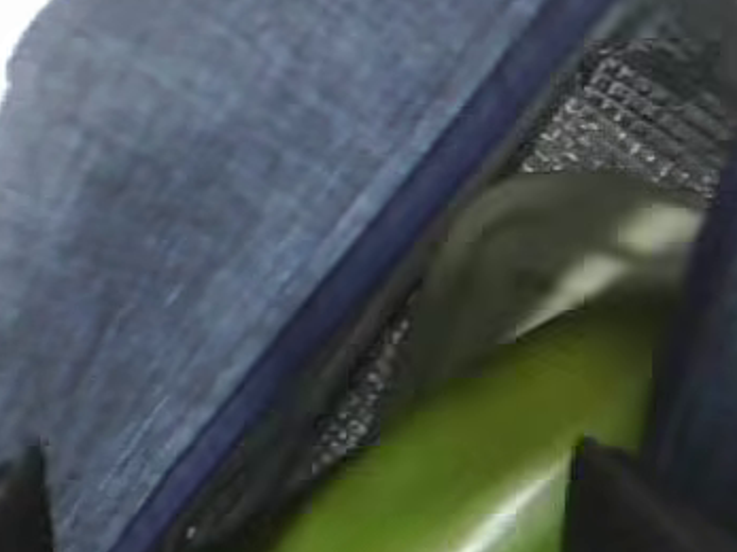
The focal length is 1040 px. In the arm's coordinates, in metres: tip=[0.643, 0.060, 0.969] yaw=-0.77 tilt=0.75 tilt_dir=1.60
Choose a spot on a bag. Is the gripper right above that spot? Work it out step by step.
Bag: at (270, 151)
Where the gripper would land: (679, 440)
Error right in the image ≈ -0.004 m
Error up in the image ≈ 0.044 m
Image right, in the arm's axes = (cos(yaw), sin(yaw)) = (cos(-0.77), sin(-0.77)) = (0.718, -0.696)
Image up, in the arm's axes = (-sin(yaw), cos(yaw)) = (0.696, 0.718)
Move = error right × image right + error up × image up = -0.004 × (0.718, -0.696) + 0.044 × (0.696, 0.718) = (0.028, 0.034) m
New position = tip + move = (0.643, 0.060) + (0.028, 0.034) = (0.671, 0.094) m
Length of the move = √(0.028² + 0.034²) = 0.044 m
Lined up (within 0.02 m)? 0.044 ≥ 0.02, so no
